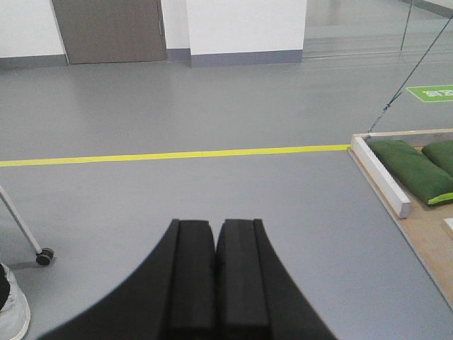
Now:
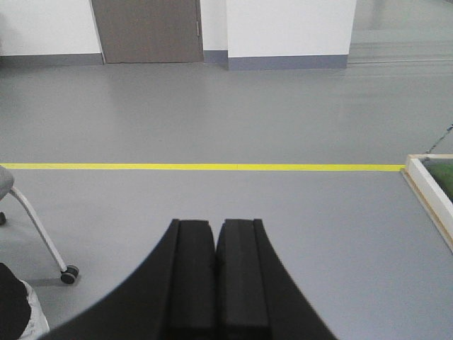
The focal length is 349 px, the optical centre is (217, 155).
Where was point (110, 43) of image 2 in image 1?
[73, 45]
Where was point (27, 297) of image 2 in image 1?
[6, 276]
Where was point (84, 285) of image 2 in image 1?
[59, 265]
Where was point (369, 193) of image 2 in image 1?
[320, 170]
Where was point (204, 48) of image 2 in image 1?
[168, 47]
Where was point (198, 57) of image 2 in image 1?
[162, 56]
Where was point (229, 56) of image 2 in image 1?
[192, 53]
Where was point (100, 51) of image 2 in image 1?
[64, 52]
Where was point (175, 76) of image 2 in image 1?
[141, 75]
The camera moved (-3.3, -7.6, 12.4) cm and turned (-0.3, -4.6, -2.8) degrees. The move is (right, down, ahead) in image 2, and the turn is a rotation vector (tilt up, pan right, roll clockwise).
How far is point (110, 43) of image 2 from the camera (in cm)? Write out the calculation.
In image 1: (73, 45)
Lens distortion: small
Corrected for the turn = (73, 45) rotated by (0.3, 4.6, 2.8) degrees = (110, 40)
Shift in y = 40 - 43 = -3 px, too small to triangulate
Estimated depth ≈ 321.7 cm
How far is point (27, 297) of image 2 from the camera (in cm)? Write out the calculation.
In image 1: (6, 276)
Lens distortion: small
Corrected for the turn = (6, 276) rotated by (0.3, 4.6, 2.8) degrees = (38, 259)
Shift in y = 259 - 297 = -38 px
Pixels from centre = 259 - 155 = 104 px
Depth = (focal length * move down - pixels from centre * move ahead) / shift = (349 * (-7.6) - 104 * 12.4) / (-38) = (-2652.4 - 1289.6) / (-38) = -3942 / (-38) = 103.7 cm
